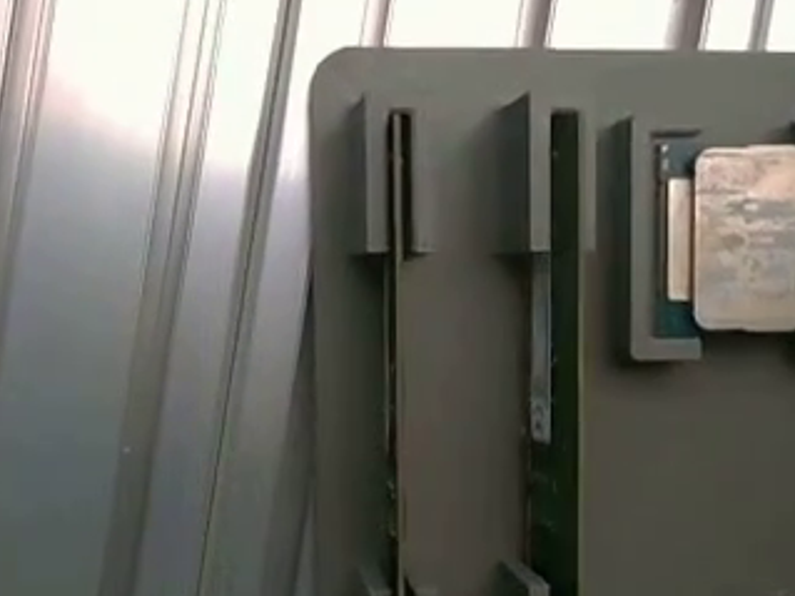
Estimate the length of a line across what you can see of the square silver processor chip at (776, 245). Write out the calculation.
True span ~ 4.3 cm
Edge pixels: (776, 145), (776, 330)
Apparent span = 330 - 145 = 185 px
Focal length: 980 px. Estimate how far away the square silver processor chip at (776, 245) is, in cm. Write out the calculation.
Depth = focal length * true span / apparent span = 980 * 4.3 / 185 = 22.8 cm
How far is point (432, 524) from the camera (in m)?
0.241
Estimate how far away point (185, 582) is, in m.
0.244
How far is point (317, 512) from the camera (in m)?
0.241
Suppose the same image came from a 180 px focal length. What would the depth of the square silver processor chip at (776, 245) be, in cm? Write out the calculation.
Depth = focal length * true span / apparent span = 180 * 4.3 / 185 = 4.2 cm
